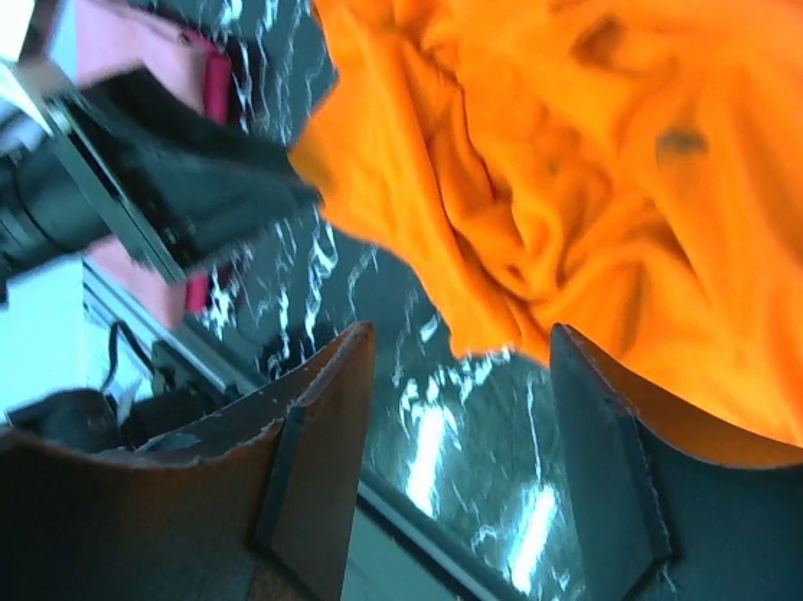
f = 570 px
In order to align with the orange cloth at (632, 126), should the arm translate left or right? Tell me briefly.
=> Looks like right.
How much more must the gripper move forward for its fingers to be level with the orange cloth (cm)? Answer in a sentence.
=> That'd be 11.4 centimeters.
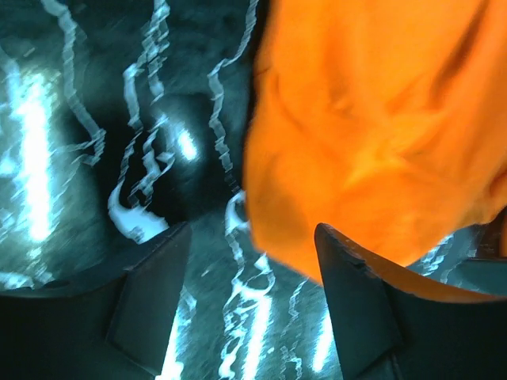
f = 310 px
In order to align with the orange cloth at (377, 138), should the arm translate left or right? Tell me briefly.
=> Looks like right.
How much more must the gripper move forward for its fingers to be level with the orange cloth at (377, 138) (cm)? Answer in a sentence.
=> That'd be 4.6 centimeters.
